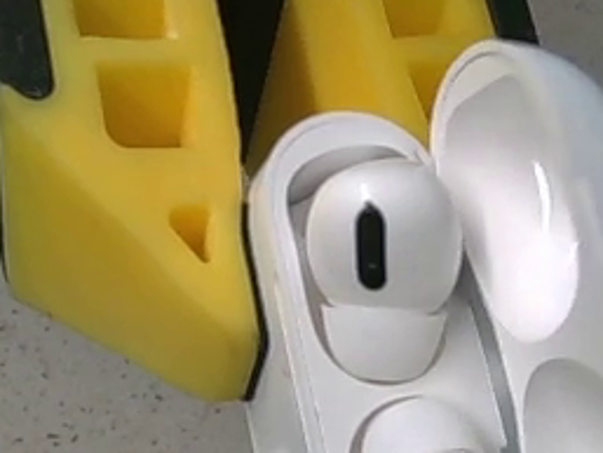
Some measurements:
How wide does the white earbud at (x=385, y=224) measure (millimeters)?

14 mm.

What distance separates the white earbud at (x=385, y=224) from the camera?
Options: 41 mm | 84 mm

84 mm

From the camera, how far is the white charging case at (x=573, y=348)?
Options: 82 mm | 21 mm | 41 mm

82 mm

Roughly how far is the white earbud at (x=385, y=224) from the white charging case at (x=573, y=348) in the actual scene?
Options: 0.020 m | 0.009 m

0.020 m

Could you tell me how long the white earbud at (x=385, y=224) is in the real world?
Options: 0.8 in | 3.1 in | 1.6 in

0.8 in

